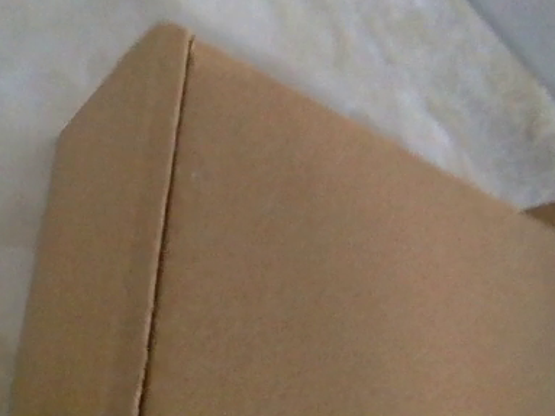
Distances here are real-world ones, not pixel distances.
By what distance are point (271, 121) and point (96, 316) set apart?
0.155 ft

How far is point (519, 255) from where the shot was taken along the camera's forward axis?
6.58 inches

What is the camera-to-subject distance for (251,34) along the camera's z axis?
18.3cm

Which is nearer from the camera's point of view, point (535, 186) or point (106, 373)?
point (106, 373)

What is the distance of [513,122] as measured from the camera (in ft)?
1.010

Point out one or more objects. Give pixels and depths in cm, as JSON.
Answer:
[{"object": "box", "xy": [331, 337], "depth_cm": 10.2}]

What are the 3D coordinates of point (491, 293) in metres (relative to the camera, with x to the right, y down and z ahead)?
(0.053, 0.022, 0.150)

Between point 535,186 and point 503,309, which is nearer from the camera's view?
point 503,309

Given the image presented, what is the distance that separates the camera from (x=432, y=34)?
0.267 metres

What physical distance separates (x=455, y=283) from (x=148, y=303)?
0.085 metres

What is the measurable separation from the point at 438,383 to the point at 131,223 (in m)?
0.077

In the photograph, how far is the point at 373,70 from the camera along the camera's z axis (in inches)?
8.92

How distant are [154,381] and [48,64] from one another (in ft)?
0.290

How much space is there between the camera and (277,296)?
0.313ft

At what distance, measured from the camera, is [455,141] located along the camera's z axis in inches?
10.24

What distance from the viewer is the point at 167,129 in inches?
3.42

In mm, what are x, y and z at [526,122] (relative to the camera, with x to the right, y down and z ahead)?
(129, -44, 320)

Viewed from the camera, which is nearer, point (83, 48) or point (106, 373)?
point (106, 373)
